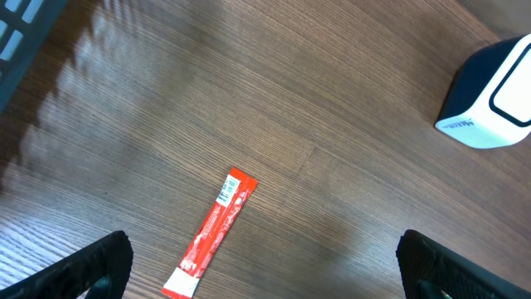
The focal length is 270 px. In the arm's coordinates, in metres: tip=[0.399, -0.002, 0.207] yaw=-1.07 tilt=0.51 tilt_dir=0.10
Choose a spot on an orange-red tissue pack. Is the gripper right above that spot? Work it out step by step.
Orange-red tissue pack: pixel (241, 183)
Spot straight below the gripper: (224, 181)
Error right in the image ≈ 0.020 m
Error up in the image ≈ -0.003 m
Image right, in the arm's axes = (cos(yaw), sin(yaw)) = (cos(-1.07), sin(-1.07)) = (0.480, -0.877)
Image up, in the arm's axes = (-sin(yaw), cos(yaw)) = (0.877, 0.480)
Move = error right · image right + error up · image up = 0.020 · (0.480, -0.877) + (-0.003) · (0.877, 0.480) = (0.007, -0.019) m
Target = tip + move = (0.399, -0.002) + (0.007, -0.019) = (0.406, -0.021) m
Distance to move = √(0.007² + (-0.019)²) = 0.02025 m
Lined up (within 0.02 m)? 0.02025 ≥ 0.02, so no
